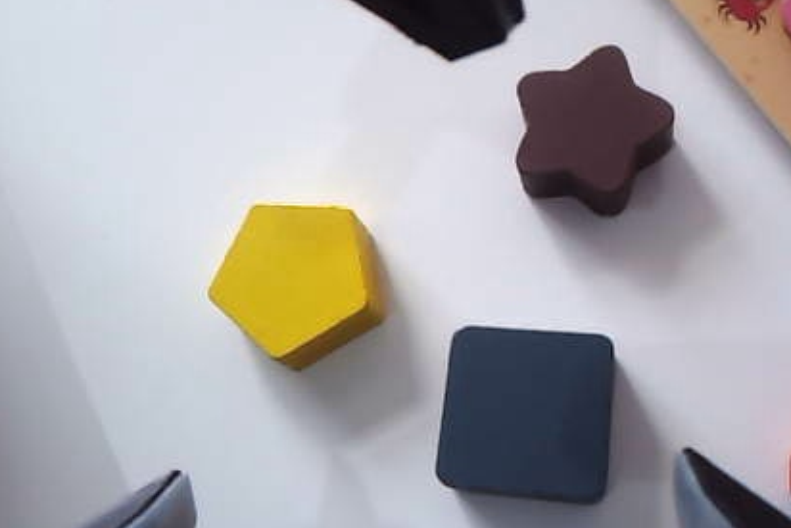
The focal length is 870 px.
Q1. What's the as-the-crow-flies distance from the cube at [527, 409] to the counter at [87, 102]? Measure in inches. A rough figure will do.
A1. 6

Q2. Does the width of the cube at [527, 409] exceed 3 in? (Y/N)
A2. N

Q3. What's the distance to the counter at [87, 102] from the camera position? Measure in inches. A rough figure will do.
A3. 9

